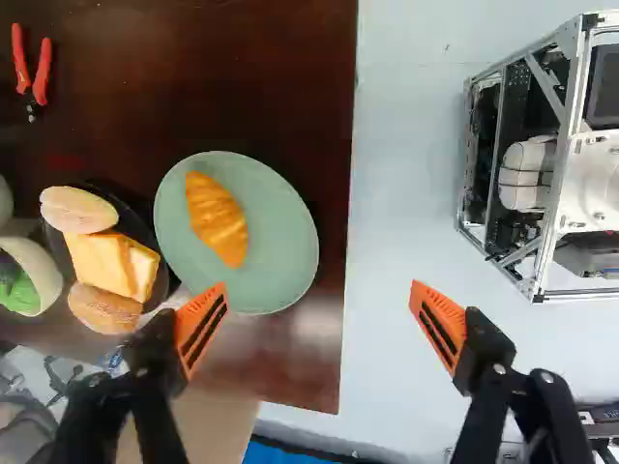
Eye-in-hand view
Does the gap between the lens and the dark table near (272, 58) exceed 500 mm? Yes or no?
no
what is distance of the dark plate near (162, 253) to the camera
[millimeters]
359 mm
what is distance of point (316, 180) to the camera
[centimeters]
29.5 cm
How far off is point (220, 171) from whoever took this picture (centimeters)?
29.5 cm
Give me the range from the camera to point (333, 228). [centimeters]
31.5 cm
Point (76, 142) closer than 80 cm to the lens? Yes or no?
yes
